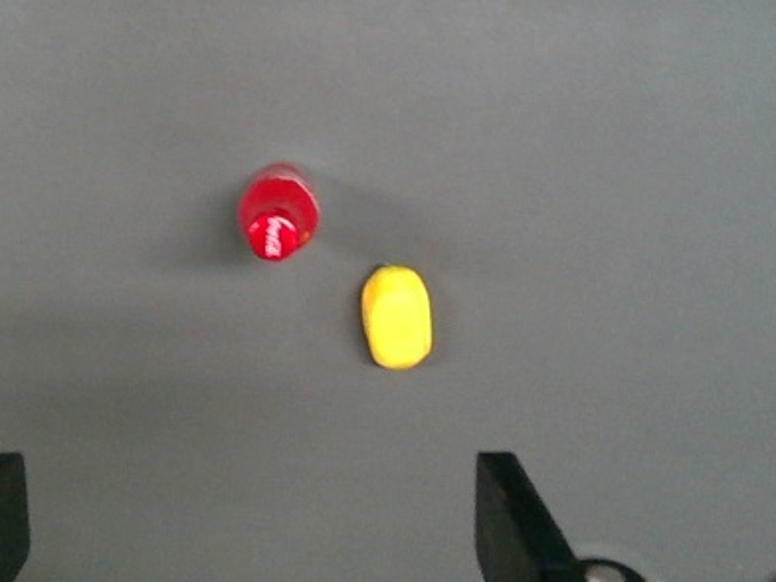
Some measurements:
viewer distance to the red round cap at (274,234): 41 cm
